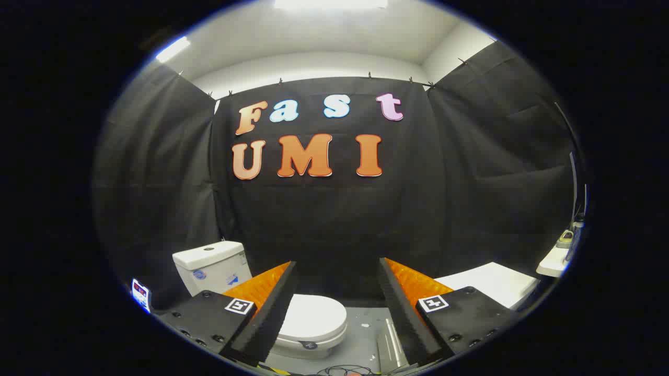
Do you have the white tank in sight? -> Yes
